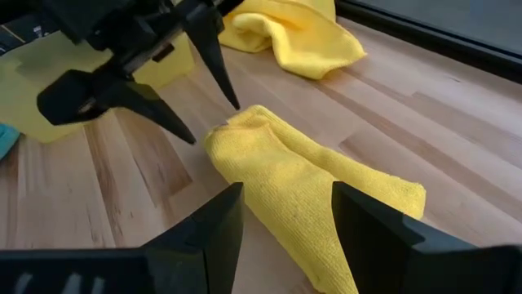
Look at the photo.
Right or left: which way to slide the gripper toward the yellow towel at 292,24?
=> The answer is right.
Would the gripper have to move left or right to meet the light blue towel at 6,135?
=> Left, as far as I can tell.
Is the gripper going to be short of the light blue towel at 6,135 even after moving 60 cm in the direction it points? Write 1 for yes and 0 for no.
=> 0
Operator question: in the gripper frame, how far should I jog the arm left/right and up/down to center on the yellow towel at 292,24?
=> The in-plane displacement from the gripper axis to the yellow towel at 292,24 amounts to 1.0 in to the right and 3.4 in up.
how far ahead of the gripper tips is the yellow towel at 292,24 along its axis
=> 12.6 in ahead.
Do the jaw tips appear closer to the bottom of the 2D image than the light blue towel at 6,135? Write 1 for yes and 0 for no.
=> 1.
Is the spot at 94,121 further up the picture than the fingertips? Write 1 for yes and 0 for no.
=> 1.
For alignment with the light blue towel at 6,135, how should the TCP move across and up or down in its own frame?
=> Go 14.0 in to the left and 2.1 in down.
